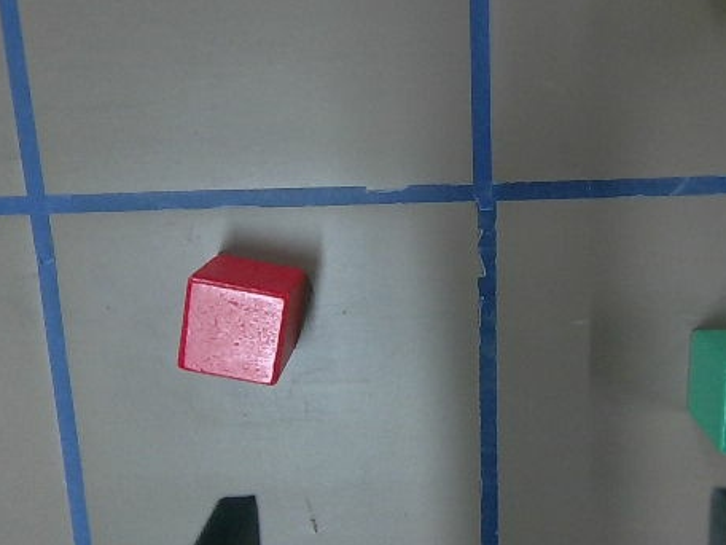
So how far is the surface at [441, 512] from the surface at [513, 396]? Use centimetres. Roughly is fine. Around 8 cm.
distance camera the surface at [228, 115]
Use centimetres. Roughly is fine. Around 39 cm.
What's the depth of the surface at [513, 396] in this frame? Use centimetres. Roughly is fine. Around 41 cm.
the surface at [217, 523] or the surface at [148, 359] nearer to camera The surface at [217, 523].
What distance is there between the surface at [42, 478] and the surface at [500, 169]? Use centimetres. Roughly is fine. Around 32 cm.
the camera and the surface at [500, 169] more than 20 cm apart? Yep.
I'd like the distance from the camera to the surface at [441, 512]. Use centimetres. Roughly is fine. Around 44 cm.
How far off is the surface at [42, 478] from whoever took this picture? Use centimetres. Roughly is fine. Around 45 cm.
